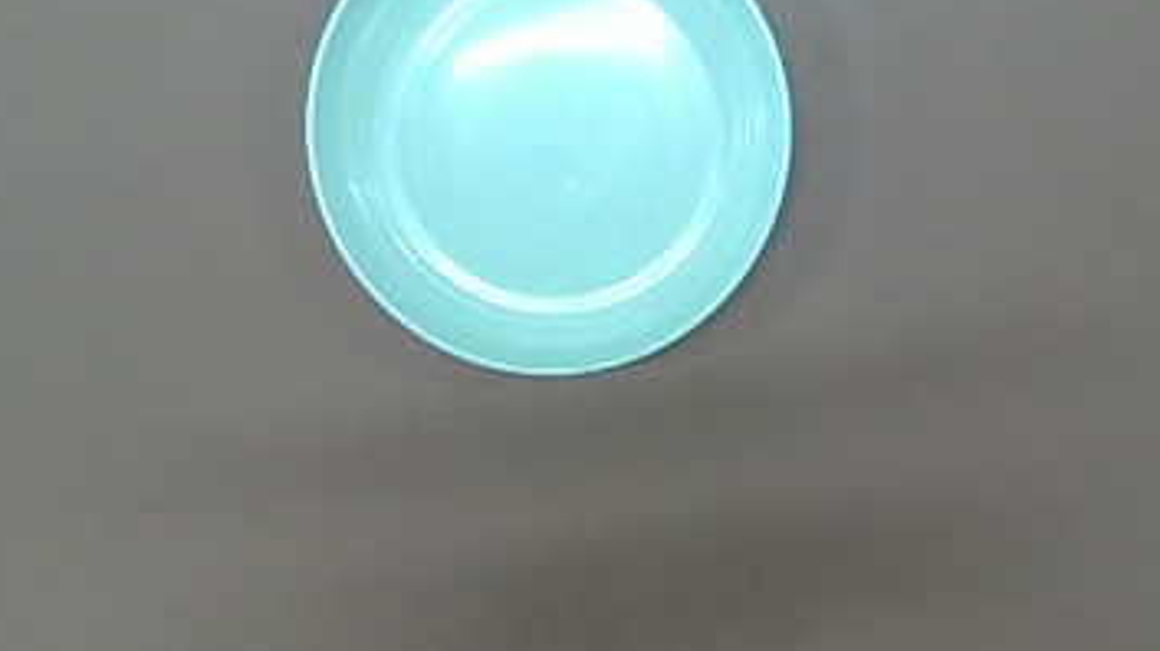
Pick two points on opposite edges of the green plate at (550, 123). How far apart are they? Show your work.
Real span ≈ 19.8 cm
Opposite edges: (307, 128), (790, 128)
Span in the image = 790 - 307 = 483 px
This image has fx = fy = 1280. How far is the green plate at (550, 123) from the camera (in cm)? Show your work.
Depth = focal length × real span / span in the image = 1280 × 19.8 / 483 = 52.5 cm
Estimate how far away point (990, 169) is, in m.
0.540
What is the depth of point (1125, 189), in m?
0.539
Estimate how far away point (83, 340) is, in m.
0.567
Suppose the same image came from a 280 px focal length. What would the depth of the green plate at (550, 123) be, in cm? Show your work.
Depth = focal length × real span / span in the image = 280 × 19.8 / 483 = 11.5 cm
